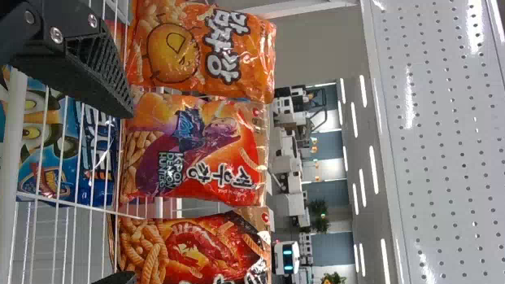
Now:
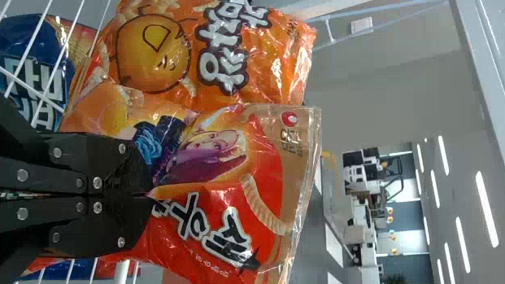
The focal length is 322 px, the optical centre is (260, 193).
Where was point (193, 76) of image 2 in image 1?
[203, 71]
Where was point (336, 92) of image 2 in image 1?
hidden
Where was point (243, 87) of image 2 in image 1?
[238, 80]
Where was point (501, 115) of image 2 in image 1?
[378, 105]
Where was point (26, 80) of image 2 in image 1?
hidden
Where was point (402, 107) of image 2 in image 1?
[328, 49]
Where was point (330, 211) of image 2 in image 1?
hidden
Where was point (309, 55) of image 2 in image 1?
[273, 51]
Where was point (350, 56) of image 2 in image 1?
out of view
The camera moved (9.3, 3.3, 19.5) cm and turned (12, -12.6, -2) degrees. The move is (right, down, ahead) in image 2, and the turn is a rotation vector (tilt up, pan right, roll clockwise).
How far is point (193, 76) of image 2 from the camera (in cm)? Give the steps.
Match in image 1: (203, 71)
Lens distortion: small
Corrected for the turn = (203, 71) rotated by (-12, 12.6, 2) degrees = (279, 144)
Parallax in x = 279 - 193 = 86 px
Pixels from centre = 279 - 260 = 19 px
Depth = (focal length · move right - pixels from centre · move ahead) / parallax = (322 · 9.3 - 19 · 19.5) / 86 = (2994.6 - 370.5) / 86 = 2624.1 / 86 = 30.5 cm
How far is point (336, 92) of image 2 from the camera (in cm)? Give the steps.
Match in image 1: hidden, so can't triangulate
Depth by eye ≈ 179.7 cm
